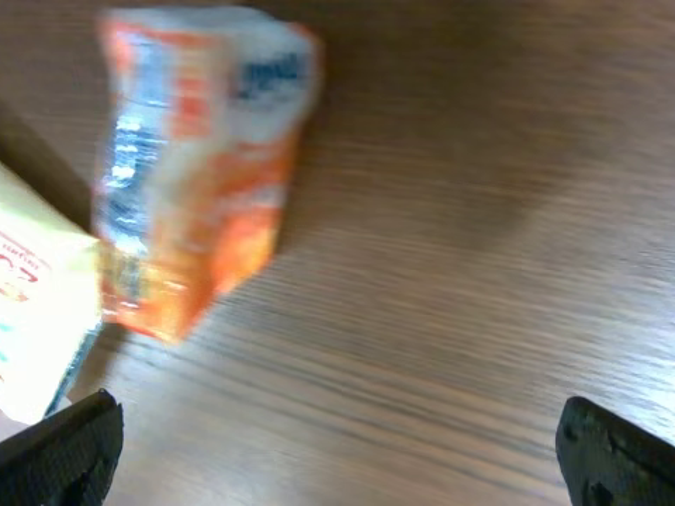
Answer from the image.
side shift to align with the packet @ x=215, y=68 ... left by 2.3 centimetres
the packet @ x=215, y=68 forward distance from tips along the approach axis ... 2.0 centimetres
